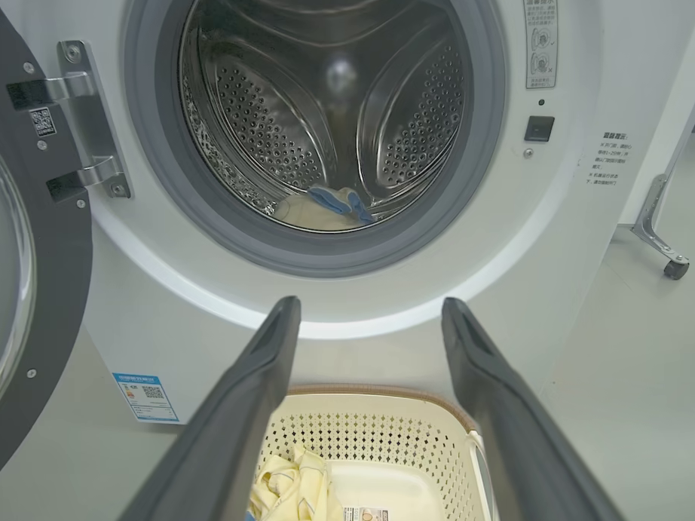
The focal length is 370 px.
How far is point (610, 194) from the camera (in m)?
0.34
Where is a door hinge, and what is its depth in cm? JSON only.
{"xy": [73, 90], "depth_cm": 29.6}
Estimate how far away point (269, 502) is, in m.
0.42
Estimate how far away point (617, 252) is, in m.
1.09
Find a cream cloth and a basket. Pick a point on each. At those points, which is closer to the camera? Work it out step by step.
Cream cloth: at (295, 505), depth ≈ 41.3 cm
Basket: at (395, 439), depth ≈ 51.5 cm
Depths: 41.3 < 51.5
Closer to the camera: cream cloth
